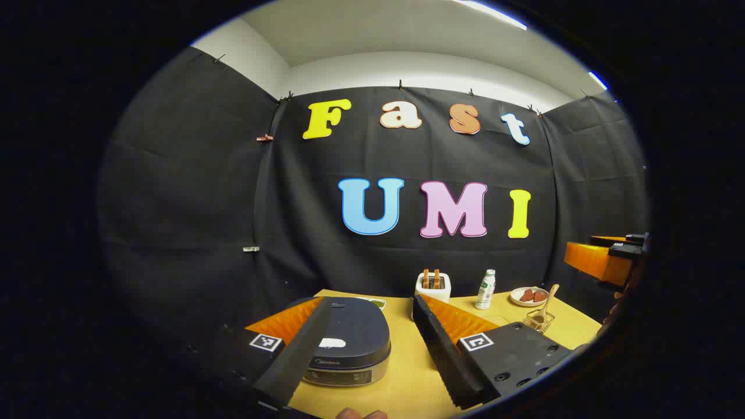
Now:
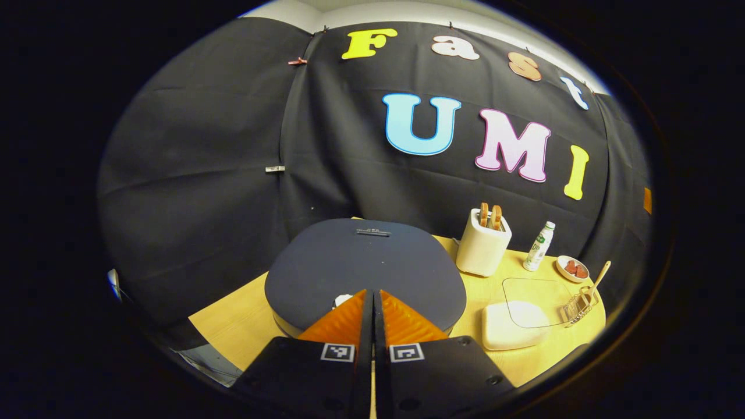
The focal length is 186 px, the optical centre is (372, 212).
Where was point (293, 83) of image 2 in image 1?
[261, 162]
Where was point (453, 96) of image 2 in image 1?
[397, 175]
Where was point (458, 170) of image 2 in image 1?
[406, 242]
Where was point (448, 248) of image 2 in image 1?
[403, 308]
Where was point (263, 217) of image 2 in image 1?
[244, 289]
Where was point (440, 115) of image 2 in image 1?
[387, 196]
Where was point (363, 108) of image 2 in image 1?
[322, 193]
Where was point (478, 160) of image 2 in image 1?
[423, 231]
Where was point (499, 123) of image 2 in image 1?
[438, 193]
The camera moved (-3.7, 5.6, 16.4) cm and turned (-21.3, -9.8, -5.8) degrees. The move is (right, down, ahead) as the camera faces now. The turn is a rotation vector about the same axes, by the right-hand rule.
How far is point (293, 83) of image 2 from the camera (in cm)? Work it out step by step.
Match in image 1: (261, 162)
Lens distortion: too large to triangulate
Depth by eye ≈ 68.0 cm
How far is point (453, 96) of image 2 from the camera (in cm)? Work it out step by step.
Match in image 1: (397, 175)
Lens distortion: too large to triangulate
Depth by eye ≈ 57.5 cm
